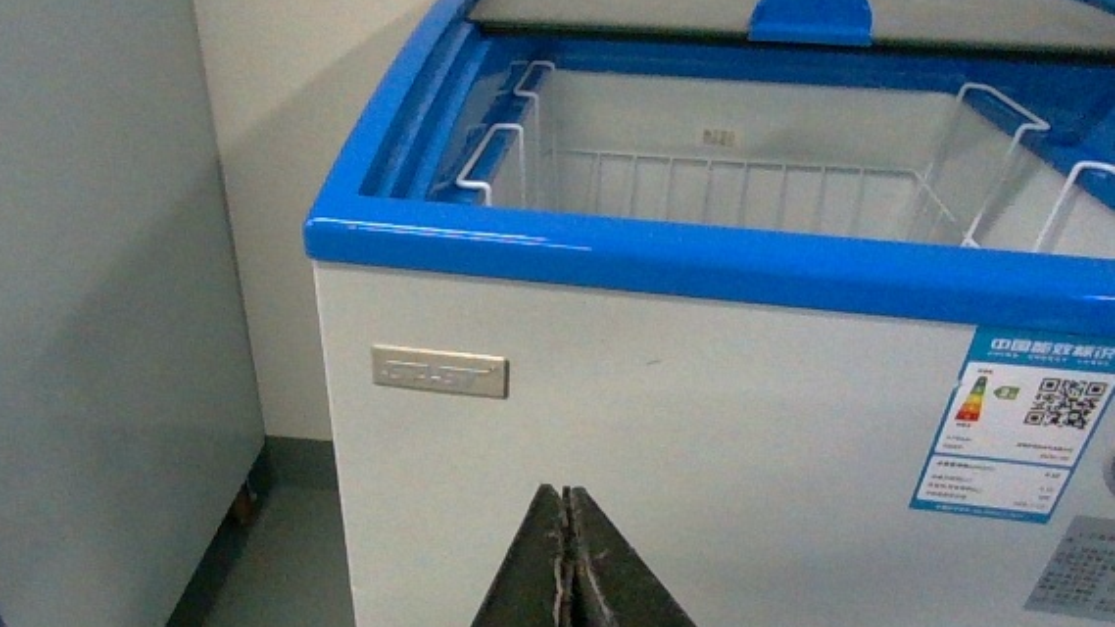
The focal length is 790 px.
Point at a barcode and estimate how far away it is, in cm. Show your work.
Position in the image: (1065, 402)
Edges: (1035, 399), (1098, 407)
Apparent span = √((1098 - 1035)² + (407 - 399)²) = 64 px
Physical span ≈ 2.6 cm
Depth = focal length · physical span / apparent span = 790 · 2.6 / 64 = 32.1 cm
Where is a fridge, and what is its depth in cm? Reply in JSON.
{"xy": [547, 271], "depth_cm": 35.5}
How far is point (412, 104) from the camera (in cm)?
46.6
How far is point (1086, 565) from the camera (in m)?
0.386
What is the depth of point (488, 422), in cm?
40.9
